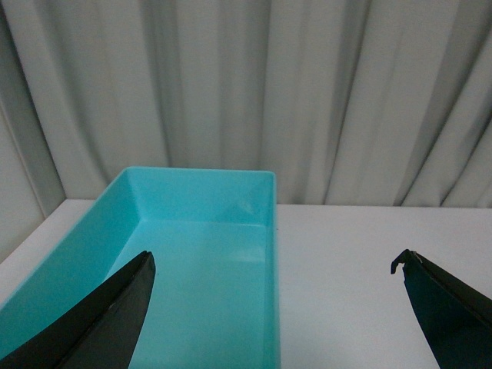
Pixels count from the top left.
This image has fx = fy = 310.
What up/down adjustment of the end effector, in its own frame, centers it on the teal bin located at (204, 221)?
Shift 24.1 cm down.
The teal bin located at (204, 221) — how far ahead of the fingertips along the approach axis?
Approx. 35.0 cm.
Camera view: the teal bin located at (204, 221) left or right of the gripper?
Left for the teal bin located at (204, 221).
